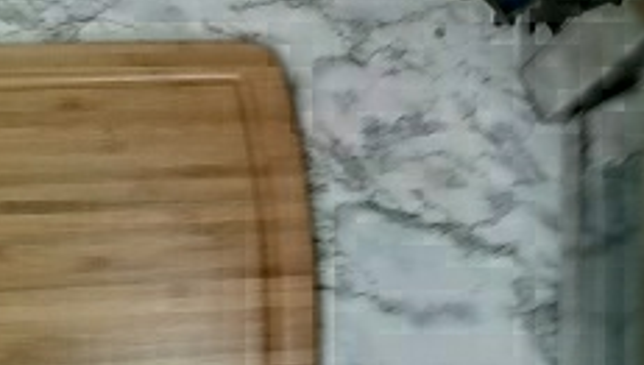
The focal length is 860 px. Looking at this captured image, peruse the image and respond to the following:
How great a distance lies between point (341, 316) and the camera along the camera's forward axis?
1.472 feet

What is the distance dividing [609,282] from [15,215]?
11.43 inches

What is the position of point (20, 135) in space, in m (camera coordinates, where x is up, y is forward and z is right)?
(0.024, 0.440, -0.149)

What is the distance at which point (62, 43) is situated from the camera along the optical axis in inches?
18.34

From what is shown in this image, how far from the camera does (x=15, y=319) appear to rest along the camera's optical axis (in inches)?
16.85

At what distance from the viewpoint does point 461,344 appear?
44.9cm

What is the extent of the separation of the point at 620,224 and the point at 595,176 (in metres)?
0.025

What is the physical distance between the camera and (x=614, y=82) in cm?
36.3

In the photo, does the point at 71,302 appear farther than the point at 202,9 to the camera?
No

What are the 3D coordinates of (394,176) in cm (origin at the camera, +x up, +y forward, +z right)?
(0.3, 45.9, 3.9)

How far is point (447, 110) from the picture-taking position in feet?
1.526

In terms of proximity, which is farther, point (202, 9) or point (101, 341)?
point (202, 9)

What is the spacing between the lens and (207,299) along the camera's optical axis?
43.1 centimetres

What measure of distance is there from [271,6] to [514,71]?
13.8 cm

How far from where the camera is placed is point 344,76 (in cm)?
46.7

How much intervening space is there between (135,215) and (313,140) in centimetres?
10.0

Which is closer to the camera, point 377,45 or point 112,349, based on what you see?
point 112,349

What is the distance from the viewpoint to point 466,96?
466 mm

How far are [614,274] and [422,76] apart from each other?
0.148 meters

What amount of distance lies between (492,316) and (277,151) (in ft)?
0.467

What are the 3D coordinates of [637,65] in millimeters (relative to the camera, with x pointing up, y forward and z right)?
(48, 341, 128)
